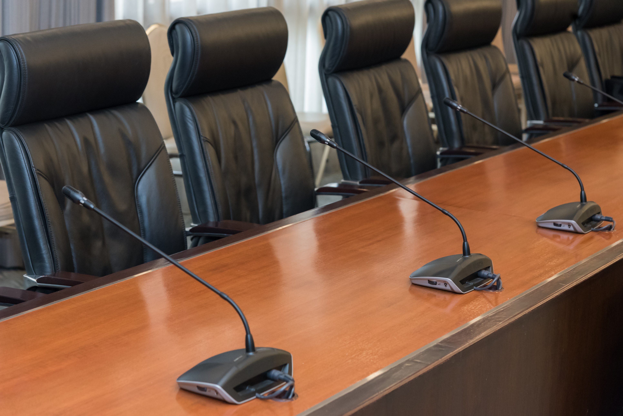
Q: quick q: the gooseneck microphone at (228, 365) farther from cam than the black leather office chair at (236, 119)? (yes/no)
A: No
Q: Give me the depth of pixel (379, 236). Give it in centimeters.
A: It's 237.5 cm away.
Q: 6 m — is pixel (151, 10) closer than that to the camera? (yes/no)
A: Yes
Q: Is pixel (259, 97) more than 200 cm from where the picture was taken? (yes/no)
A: Yes
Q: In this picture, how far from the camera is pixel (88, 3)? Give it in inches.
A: That's 148.9 in.
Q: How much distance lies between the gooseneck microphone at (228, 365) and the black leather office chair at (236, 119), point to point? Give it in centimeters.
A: 129.7 cm
